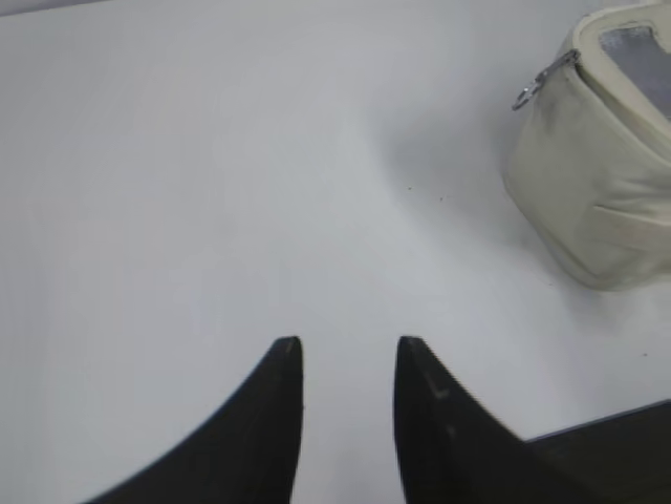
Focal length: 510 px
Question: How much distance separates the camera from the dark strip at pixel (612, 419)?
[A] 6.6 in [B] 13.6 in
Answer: B

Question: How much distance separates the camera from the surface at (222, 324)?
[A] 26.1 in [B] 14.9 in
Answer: B

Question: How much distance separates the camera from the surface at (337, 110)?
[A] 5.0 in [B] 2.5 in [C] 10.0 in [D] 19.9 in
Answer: D

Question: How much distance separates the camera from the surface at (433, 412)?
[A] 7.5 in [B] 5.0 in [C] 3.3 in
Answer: C

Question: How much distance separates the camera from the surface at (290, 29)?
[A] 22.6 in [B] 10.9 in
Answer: A

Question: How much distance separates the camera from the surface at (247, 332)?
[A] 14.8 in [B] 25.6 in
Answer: A

